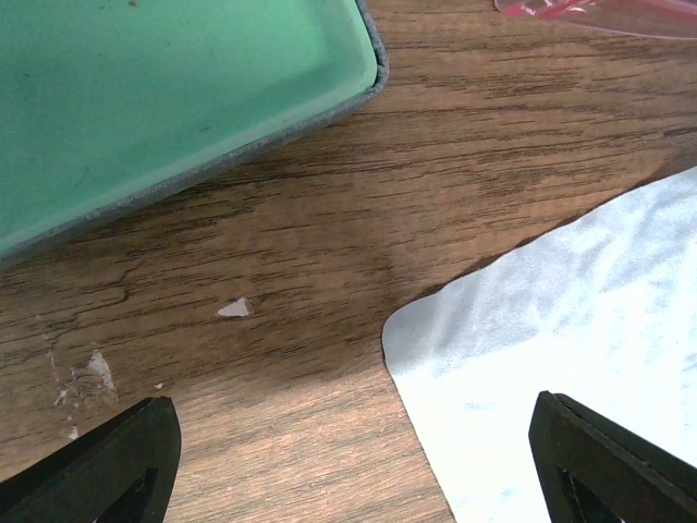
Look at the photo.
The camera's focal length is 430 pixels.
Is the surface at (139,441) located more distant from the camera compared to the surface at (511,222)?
nope

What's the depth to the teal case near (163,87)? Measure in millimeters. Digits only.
102

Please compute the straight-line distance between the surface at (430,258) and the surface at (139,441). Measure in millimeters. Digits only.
87

